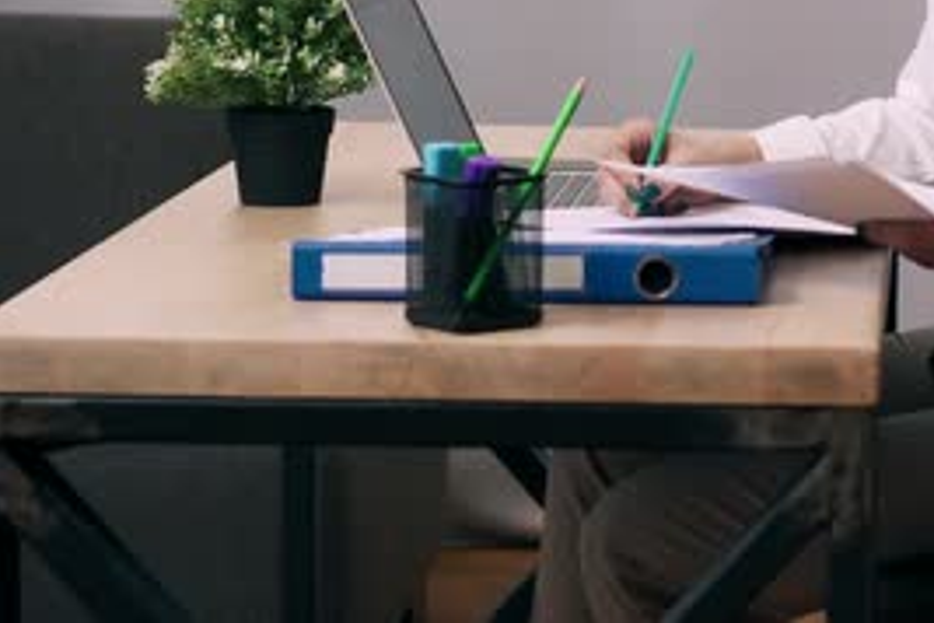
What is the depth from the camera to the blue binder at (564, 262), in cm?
306.2
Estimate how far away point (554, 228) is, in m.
3.122
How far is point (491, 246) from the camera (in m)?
2.960
